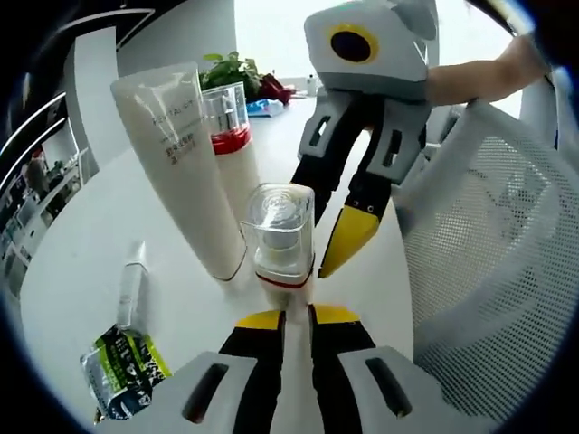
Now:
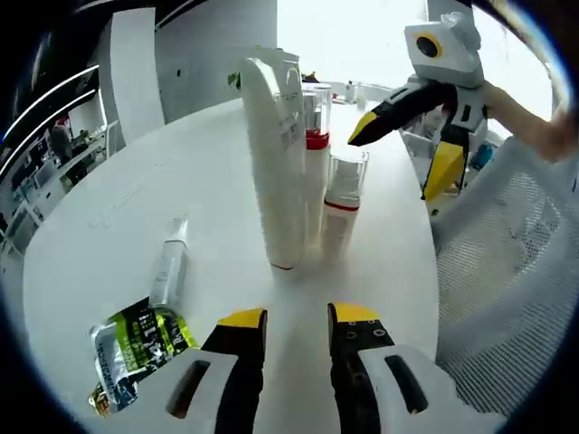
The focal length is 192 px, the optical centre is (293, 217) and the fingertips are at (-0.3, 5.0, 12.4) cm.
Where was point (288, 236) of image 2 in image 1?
[215, 247]
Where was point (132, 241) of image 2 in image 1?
[102, 269]
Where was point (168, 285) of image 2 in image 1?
[131, 306]
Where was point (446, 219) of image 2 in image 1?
[412, 199]
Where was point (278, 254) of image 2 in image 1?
[213, 266]
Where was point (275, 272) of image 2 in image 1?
[220, 284]
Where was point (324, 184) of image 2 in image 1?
[250, 182]
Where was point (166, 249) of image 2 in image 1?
[126, 272]
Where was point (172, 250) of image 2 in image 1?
[132, 272]
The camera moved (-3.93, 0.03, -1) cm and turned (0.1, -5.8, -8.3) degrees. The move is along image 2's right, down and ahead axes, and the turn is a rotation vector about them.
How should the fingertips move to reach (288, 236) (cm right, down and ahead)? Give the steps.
In image 1: (215, 247)
Lens distortion: too large to triangulate
Depth ≈ 13.4 cm
Right of the camera = (x − centre x) × depth / focal length = (288 − 293) × 13.4 / 192 = -0.3 cm
Down from the camera = (y − centre y) × depth / focal length = (236 − 217) × 13.4 / 192 = 1.3 cm
From the fingertips = (right, down, depth) − fingertips = (-0.3, 1.3, 13.4) − (-0.3, 5.0, 12.4) = (0.0, -3.7, 1.0) cm
If I closed now, would that point be between the fingertips? no
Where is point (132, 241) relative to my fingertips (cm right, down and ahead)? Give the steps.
In image 1: (102, 269)
Lens distortion: too large to triangulate
Depth ≈ 21.5 cm
Right of the camera ≈ -24.6 cm
Down from the camera ≈ 3.8 cm
From the fingertips = (right, down, depth) − fingertips = (-24.6, 3.8, 21.5) − (-0.3, 5.0, 12.4) = (-24.3, -1.2, 9.1) cm
If I closed now, would that point be between the fingertips? no
